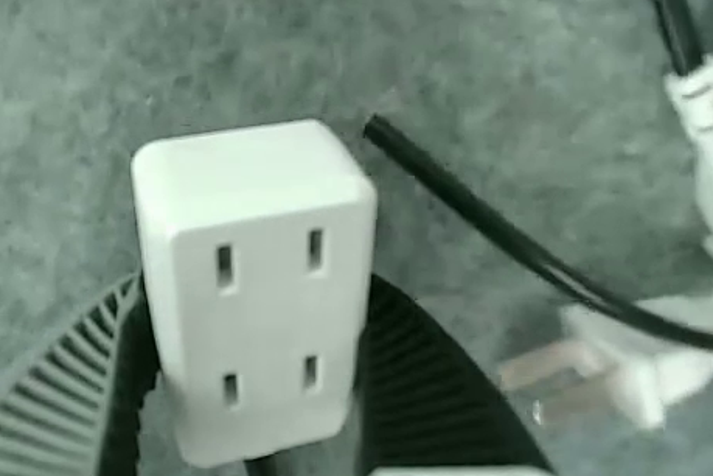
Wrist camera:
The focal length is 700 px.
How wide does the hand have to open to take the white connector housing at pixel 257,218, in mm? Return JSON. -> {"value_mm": 31}
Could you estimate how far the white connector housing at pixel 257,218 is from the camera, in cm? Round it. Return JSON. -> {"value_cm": 9}
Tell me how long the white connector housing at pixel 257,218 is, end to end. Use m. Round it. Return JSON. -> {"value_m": 0.05}
